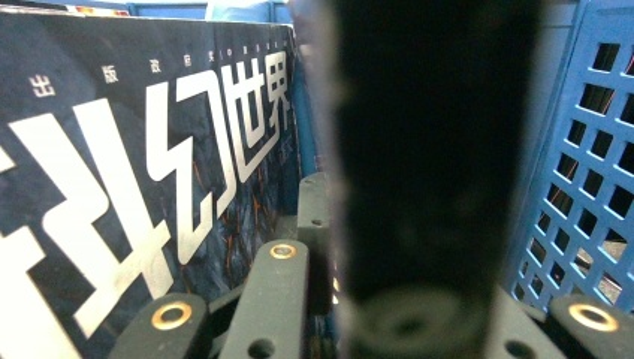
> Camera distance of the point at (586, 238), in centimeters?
15.6
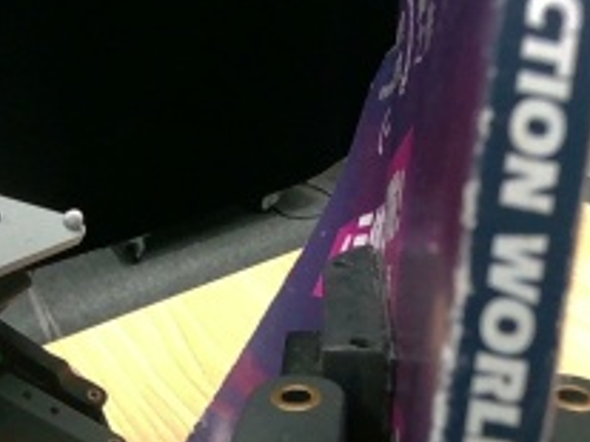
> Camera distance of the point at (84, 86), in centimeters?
123.6
